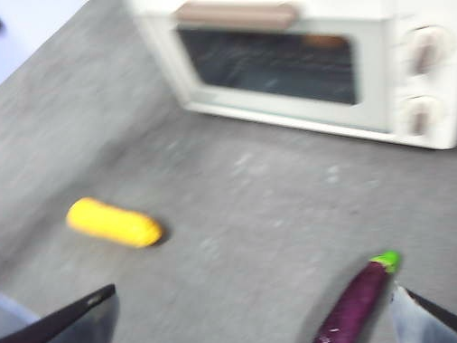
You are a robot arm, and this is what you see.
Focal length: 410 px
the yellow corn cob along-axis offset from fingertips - 35.7 centimetres
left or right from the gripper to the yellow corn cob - left
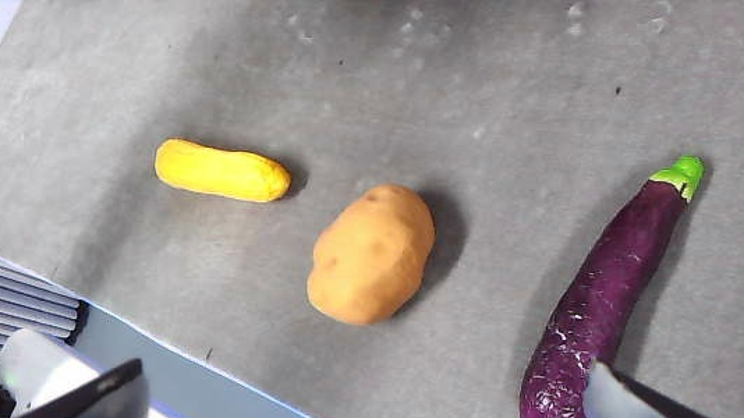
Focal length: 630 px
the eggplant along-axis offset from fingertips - 15.9 centimetres
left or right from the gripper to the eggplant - right
